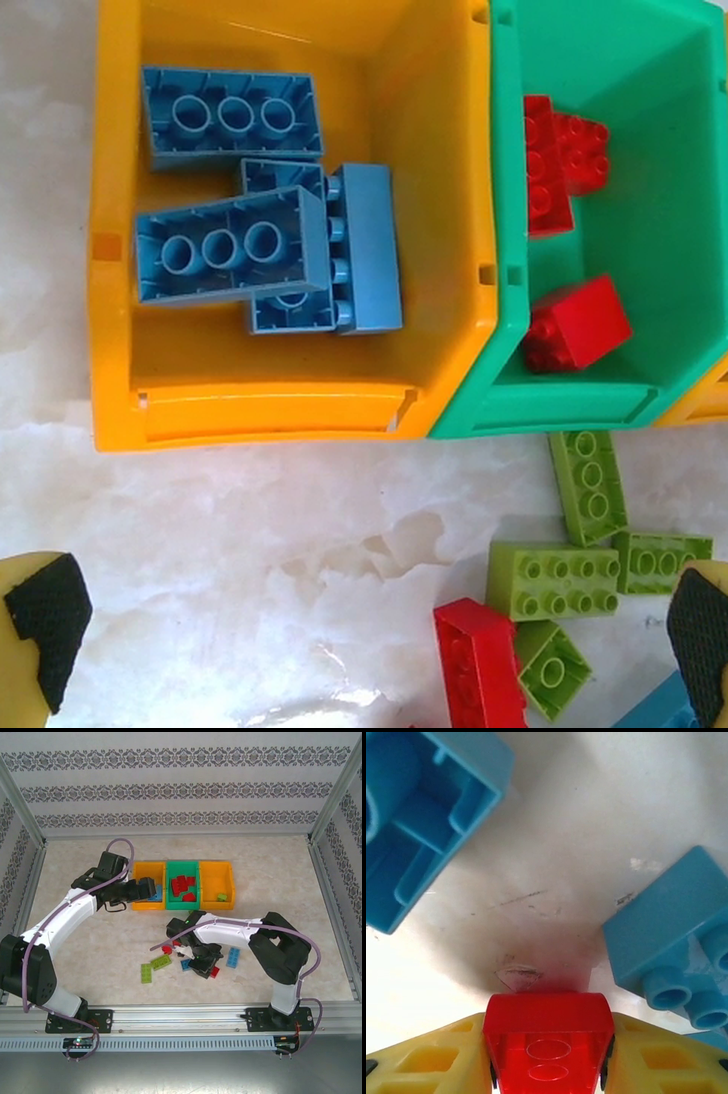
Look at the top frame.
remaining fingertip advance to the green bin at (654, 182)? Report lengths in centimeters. 21.3 cm
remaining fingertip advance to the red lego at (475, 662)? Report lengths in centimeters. 9.6 cm
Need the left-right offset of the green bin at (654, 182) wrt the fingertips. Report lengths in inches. right by 5.0 in
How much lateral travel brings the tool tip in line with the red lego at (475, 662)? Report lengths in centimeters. right by 4.1 cm
